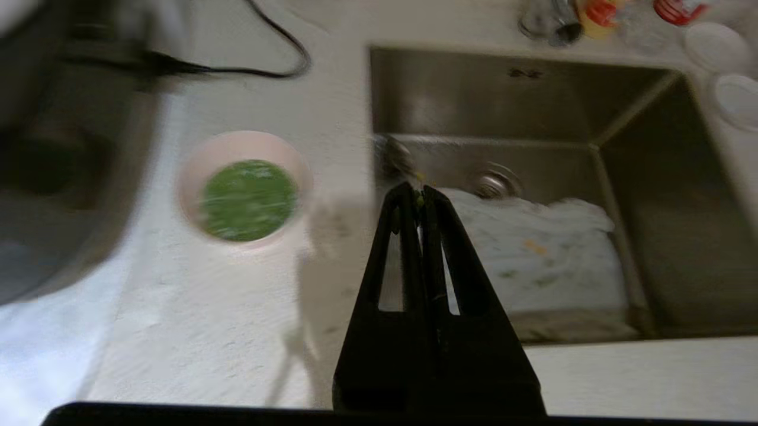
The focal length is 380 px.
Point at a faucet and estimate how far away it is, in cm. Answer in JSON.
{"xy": [548, 21], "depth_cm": 50.6}
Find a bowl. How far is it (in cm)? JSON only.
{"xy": [235, 147], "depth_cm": 40.7}
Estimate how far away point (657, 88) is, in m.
0.610
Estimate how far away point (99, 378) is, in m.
0.340
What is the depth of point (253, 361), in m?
0.358
